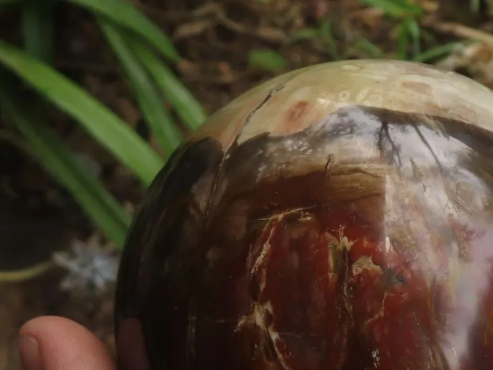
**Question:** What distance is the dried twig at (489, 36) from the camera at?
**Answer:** 529 millimeters

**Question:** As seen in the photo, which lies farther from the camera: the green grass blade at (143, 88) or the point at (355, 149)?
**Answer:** the green grass blade at (143, 88)

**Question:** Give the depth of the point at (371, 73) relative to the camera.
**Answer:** 338 millimeters

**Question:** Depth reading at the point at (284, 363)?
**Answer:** 316 millimeters

